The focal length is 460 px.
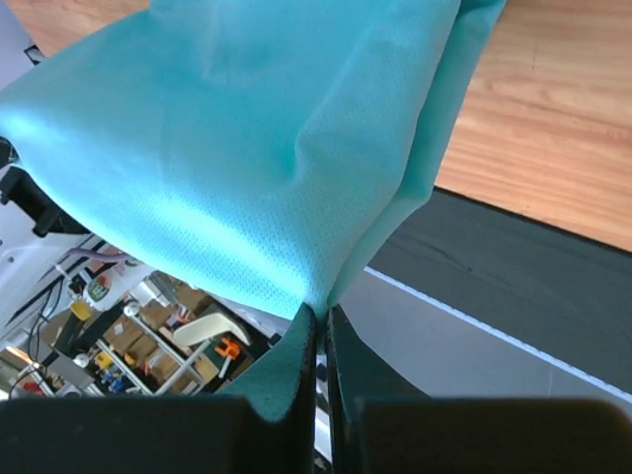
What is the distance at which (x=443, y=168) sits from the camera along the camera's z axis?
0.26 m

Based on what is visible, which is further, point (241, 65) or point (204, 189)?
point (241, 65)

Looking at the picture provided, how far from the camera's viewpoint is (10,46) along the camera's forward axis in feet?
2.07

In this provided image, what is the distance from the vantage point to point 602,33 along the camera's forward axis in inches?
6.09

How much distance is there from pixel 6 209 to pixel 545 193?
44.8cm

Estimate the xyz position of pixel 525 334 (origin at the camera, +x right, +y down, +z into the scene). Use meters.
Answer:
(0.143, 0.066, 0.307)

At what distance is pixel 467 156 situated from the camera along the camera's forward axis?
0.780 ft

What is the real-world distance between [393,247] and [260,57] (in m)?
0.20

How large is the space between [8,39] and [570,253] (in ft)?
2.39

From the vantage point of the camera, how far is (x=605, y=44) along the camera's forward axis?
157 millimetres

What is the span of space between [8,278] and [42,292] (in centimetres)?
36.8

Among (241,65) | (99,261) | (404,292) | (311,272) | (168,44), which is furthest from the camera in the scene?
(99,261)

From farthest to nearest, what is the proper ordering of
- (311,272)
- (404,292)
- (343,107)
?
(404,292) > (343,107) > (311,272)

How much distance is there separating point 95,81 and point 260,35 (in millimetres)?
87

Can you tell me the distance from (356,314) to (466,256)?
0.22 meters

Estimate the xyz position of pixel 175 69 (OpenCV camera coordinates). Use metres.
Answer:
(-0.063, -0.075, 0.207)

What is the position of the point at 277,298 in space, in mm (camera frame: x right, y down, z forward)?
(-12, 19, 140)

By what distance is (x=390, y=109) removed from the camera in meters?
0.15

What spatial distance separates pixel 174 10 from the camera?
0.764ft

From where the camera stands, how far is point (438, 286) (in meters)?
0.34

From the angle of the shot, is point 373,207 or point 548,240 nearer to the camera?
point 373,207

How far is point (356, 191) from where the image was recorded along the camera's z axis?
13.6cm

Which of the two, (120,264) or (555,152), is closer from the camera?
(555,152)
